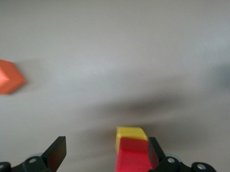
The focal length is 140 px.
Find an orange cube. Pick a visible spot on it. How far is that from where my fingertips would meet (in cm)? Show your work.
Where the fingertips would meet: at (107, 140), depth ~ 16.4 cm
Orange cube: at (9, 76), depth ~ 24.4 cm
Forward = object depth - fingertip depth = 24.4 - 16.4 = 8.0 cm
Right of the fingertips ~ -17.7 cm
Down from the fingertips ~ -8.1 cm
Total distance = sqrt(forward**2 + right**2 + down**2) = sqrt(8.0**2 + (-17.7)**2 + (-8.1)**2) = 21.0 cm
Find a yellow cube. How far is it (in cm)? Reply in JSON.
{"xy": [131, 132], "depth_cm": 25.8}
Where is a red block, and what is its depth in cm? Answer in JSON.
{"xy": [132, 157], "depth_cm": 19.3}
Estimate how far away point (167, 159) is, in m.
0.11
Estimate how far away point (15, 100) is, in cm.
27.8
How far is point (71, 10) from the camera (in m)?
0.28
